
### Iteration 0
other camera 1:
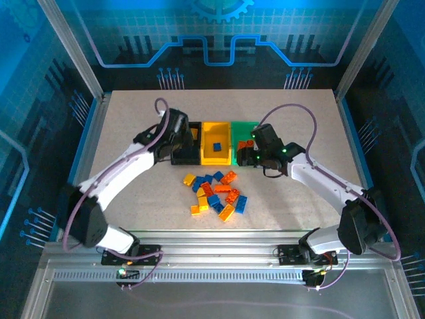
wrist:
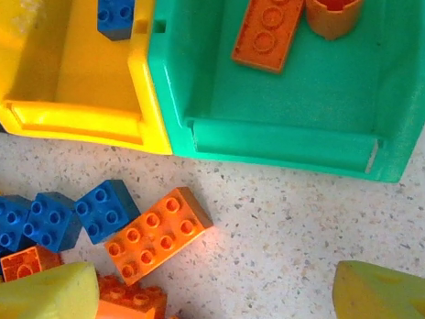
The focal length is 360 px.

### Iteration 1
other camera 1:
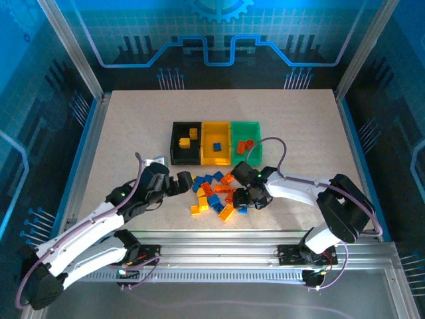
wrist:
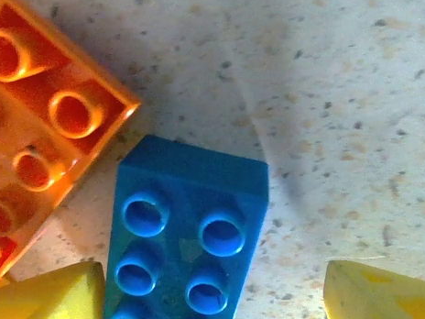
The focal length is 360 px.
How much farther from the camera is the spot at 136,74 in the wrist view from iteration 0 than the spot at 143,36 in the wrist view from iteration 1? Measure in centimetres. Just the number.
8.9
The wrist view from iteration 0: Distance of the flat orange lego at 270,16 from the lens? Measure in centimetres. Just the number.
21.5
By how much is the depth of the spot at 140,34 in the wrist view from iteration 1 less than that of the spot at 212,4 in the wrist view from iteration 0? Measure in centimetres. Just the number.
12.5
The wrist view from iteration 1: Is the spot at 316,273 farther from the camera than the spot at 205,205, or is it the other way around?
spot at 316,273
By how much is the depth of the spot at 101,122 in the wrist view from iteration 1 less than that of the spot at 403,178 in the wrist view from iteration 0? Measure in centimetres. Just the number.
13.4
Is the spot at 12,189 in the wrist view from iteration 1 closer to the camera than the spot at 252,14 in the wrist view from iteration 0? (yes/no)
yes
